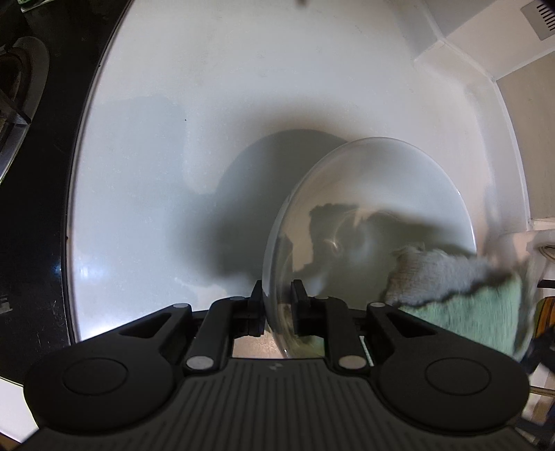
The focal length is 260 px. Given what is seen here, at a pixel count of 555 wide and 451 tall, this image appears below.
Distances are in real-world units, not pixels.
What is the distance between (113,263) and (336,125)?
0.779 feet

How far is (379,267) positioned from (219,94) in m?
0.201

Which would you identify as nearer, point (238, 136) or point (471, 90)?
point (238, 136)

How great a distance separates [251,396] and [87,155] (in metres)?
0.219

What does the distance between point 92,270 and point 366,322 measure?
194 millimetres

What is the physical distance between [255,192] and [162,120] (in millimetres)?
102

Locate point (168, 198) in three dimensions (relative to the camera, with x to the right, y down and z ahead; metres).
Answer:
(-0.086, -0.022, 0.189)

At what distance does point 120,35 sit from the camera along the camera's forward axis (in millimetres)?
180

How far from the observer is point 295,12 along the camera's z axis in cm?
24.5

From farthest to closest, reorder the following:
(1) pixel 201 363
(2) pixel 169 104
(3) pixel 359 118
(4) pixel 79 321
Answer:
(3) pixel 359 118 → (2) pixel 169 104 → (4) pixel 79 321 → (1) pixel 201 363

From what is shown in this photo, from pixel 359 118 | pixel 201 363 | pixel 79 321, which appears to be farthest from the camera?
pixel 359 118

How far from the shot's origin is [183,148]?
0.641 feet

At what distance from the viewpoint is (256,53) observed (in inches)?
8.80

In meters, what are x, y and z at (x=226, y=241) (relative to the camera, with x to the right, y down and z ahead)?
(-0.041, 0.011, 0.200)

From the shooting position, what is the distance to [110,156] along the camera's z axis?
17.6cm

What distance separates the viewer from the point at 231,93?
212 mm

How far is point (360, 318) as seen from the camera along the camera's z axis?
0.092 metres

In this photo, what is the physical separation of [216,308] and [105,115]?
0.199 m

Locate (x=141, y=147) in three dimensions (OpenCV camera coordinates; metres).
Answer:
(-0.112, -0.065, 0.184)

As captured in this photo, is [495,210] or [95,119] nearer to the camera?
[95,119]

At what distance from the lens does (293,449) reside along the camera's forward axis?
35 mm

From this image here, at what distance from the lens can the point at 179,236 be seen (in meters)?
0.189

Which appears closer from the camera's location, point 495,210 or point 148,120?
point 148,120
